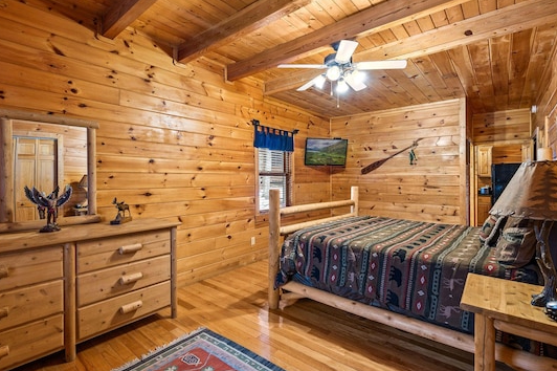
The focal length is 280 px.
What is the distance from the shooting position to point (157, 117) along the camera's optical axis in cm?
296

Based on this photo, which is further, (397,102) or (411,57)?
(397,102)

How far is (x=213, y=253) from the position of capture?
3.60 metres

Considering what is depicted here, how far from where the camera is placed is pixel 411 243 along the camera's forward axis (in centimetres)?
231

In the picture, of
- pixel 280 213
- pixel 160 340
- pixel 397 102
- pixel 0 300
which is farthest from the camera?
pixel 397 102

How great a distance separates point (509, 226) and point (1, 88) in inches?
149

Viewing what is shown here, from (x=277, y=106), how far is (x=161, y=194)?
2511 mm

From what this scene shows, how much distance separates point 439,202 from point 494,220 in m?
2.68

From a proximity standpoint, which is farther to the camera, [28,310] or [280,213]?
[280,213]

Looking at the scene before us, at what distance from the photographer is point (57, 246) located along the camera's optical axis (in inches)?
72.5

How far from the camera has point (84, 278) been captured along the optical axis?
6.43ft

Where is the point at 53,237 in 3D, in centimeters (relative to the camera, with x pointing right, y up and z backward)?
(-156, -36, -187)

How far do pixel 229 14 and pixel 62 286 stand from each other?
254cm

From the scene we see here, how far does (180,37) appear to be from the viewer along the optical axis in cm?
289

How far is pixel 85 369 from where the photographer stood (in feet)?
6.01

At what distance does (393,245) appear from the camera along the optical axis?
2238 millimetres

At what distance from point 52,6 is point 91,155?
49.3 inches

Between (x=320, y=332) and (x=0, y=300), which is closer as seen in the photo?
(x=0, y=300)

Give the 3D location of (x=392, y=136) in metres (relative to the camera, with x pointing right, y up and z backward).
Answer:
(2.15, 0.93, -5.34)

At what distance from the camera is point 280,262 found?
2.71m

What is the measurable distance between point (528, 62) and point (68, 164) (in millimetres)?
4957

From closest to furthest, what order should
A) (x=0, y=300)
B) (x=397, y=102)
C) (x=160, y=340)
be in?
(x=0, y=300) → (x=160, y=340) → (x=397, y=102)

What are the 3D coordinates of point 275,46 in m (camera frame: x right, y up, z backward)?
(-0.04, 1.54, -3.07)
